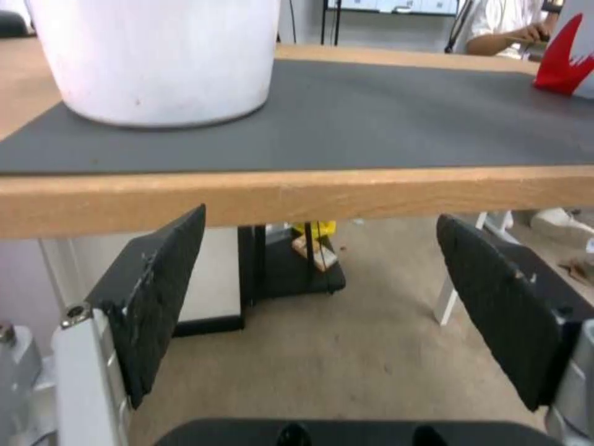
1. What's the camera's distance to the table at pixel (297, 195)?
21.8 centimetres
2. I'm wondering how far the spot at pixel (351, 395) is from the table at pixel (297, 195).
89.9 centimetres
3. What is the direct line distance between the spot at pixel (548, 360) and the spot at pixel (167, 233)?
11.5 centimetres
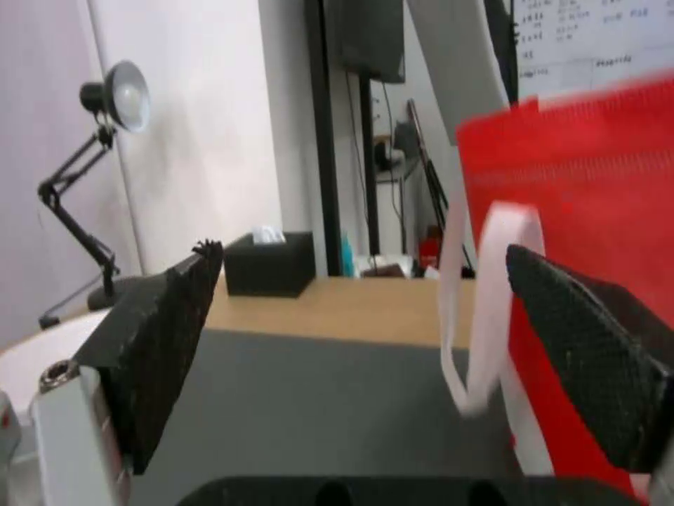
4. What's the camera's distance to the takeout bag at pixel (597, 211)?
16.1 centimetres
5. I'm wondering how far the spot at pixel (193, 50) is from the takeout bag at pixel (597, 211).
99.1 centimetres
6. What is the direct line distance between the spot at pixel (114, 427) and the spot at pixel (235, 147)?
92.7 centimetres
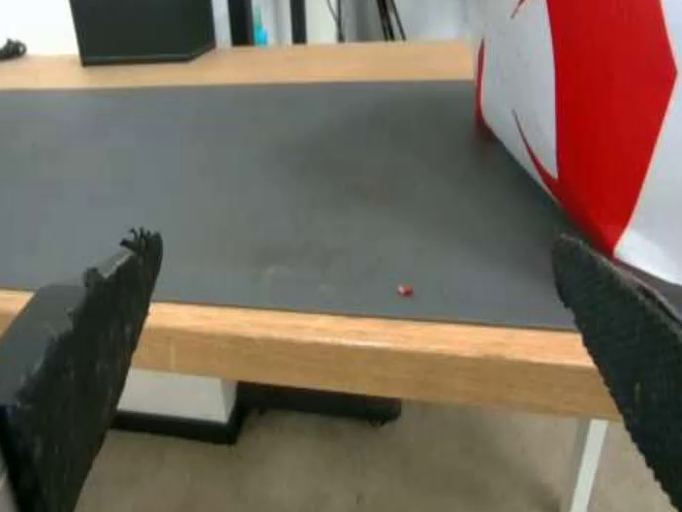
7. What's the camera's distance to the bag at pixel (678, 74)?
18.7 centimetres
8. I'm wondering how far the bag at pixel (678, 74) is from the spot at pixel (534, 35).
8.0 centimetres
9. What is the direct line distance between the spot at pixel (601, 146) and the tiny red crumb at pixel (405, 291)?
10.9 centimetres
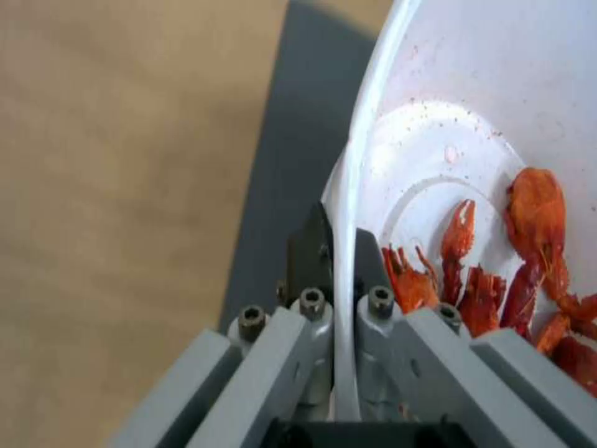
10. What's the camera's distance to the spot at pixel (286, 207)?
26.1 centimetres
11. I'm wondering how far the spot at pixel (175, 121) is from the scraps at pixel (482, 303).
25.5 centimetres
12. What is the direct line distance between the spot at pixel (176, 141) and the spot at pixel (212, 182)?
4.1 centimetres
